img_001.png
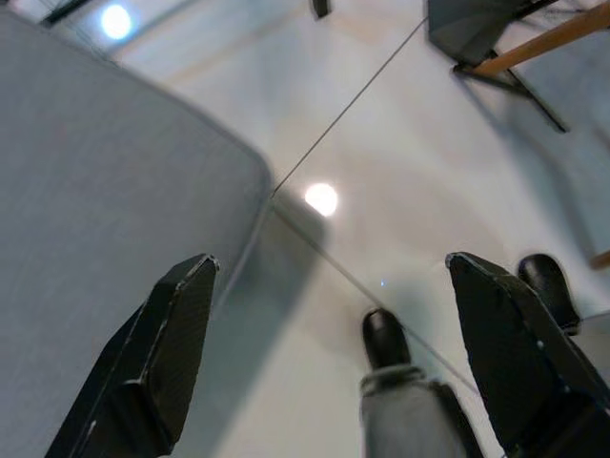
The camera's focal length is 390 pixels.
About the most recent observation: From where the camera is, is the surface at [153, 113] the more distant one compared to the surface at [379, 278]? no
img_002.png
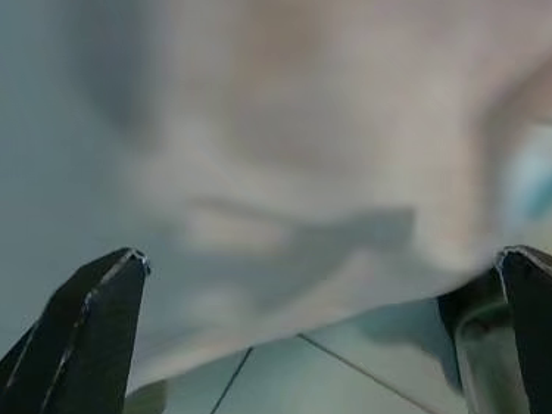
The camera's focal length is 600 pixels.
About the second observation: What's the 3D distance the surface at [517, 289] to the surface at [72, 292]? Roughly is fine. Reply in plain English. They're about 3 in apart.
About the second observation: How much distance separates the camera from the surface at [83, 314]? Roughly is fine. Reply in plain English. It's about 3 in away.
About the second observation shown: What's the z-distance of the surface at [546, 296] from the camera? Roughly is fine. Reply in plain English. About 4 in from the camera.
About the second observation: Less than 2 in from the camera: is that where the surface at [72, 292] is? no
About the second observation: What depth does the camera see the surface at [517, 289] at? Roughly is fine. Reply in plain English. Roughly 4 in.
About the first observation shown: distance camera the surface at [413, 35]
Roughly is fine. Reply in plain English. The depth is 28 in.
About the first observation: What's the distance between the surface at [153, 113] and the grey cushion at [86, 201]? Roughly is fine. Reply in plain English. Around 4 in.
